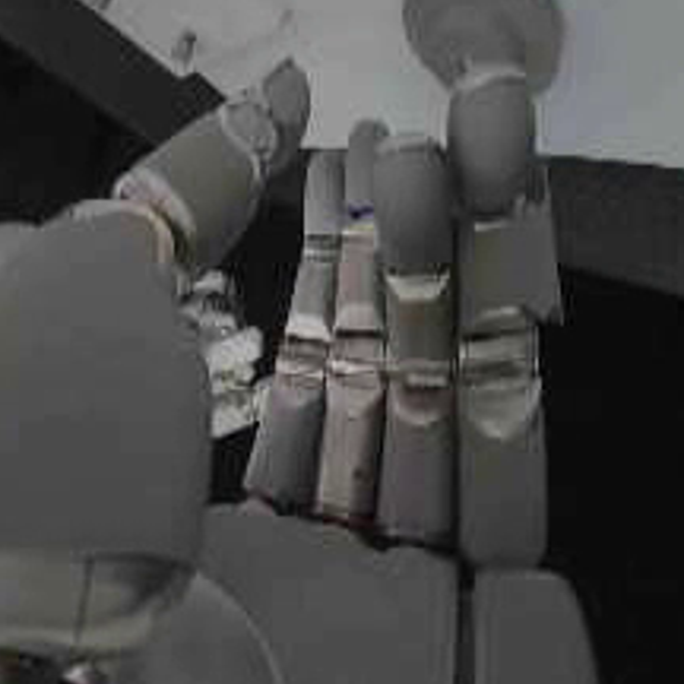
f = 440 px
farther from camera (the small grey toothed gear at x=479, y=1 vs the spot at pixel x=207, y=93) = spot at pixel x=207, y=93
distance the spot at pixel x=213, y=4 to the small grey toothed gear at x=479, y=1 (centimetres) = 14
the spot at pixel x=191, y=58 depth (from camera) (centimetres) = 22
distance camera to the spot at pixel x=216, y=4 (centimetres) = 18
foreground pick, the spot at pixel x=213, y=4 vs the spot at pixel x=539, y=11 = spot at pixel x=539, y=11
